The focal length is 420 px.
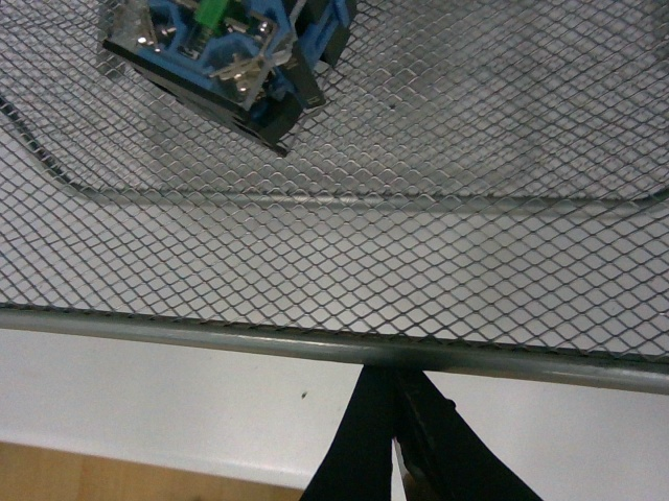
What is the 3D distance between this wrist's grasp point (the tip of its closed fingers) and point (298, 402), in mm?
100

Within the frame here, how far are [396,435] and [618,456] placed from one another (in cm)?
13.1

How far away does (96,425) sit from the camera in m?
0.207

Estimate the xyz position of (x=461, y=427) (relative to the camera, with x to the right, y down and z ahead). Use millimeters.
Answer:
(22, 30, 71)

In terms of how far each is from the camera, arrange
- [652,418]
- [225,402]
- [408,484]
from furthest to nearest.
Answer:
[225,402] > [652,418] > [408,484]

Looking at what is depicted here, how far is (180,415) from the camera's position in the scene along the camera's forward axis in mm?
198

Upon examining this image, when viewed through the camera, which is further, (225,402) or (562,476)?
(225,402)

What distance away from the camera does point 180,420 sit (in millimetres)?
198

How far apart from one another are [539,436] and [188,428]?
0.509 feet

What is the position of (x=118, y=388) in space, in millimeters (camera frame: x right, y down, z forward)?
(-108, 67, 207)

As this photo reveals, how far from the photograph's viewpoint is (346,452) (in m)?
0.067

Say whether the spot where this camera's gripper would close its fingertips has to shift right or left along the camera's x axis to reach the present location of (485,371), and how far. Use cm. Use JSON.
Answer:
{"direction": "right", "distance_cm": 2.2}

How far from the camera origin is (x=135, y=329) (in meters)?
0.090

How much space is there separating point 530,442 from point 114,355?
196 millimetres

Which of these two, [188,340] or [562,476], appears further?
[562,476]

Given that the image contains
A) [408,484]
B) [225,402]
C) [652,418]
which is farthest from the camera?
[225,402]

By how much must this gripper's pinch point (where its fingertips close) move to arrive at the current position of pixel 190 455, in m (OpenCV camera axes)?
(-0.076, 0.072, 0.093)

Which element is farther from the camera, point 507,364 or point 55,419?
point 55,419

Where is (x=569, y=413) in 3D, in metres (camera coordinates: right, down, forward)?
(0.093, 0.063, 0.164)

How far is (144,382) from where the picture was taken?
0.670 feet

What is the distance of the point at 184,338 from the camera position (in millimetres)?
89

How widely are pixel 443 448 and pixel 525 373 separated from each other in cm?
2.6

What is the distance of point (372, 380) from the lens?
0.270 feet

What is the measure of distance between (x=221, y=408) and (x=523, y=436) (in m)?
0.132

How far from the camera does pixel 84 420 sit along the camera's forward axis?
0.209m
